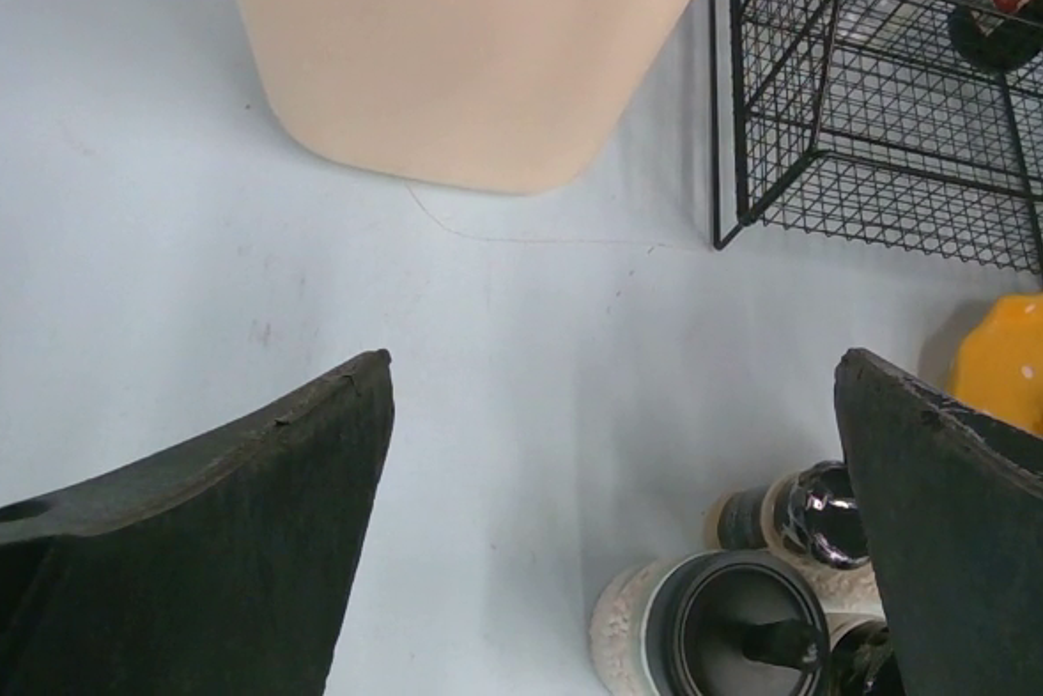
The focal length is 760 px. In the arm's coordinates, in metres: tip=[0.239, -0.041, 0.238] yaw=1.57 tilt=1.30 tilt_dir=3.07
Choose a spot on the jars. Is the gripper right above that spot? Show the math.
Jars: at (732, 626)
Where the gripper would land: (483, 512)
Offset right in the image ≈ 0.076 m
Offset up in the image ≈ -0.048 m
Image right, in the arm's axes = (cos(yaw), sin(yaw)) = (cos(1.57), sin(1.57)) = (0.001, 1.000)
Image up, in the arm's axes = (-sin(yaw), cos(yaw)) = (-1.000, 0.001)
Move = offset right × image right + offset up × image up = 0.076 × (0.001, 1.000) + (-0.048) × (-1.000, 0.001) = (0.048, 0.076) m
Target = tip + move = (0.239, -0.041) + (0.048, 0.076) = (0.287, 0.035) m
Length of the move = √(0.048² + 0.076²) = 0.090 m
Lined up (within 0.02 m)? 0.090 ≥ 0.02, so no
